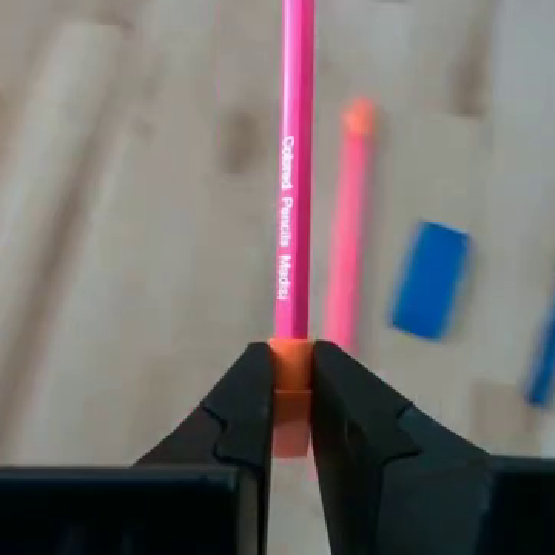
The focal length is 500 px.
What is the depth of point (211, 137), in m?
0.243
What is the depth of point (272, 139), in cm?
24.2
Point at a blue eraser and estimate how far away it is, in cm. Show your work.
Position in the image: (435, 267)
Edges: (415, 333), (446, 227)
Span in the image = √((446 - 415)² + (333 - 227)²) = 110 px
Actual span ≈ 5.1 cm
Distance = focal length × actual span / span in the image = 500 × 5.1 / 110 = 23.2 cm
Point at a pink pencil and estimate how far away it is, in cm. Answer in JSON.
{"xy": [301, 39], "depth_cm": 11.3}
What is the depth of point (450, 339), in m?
0.214
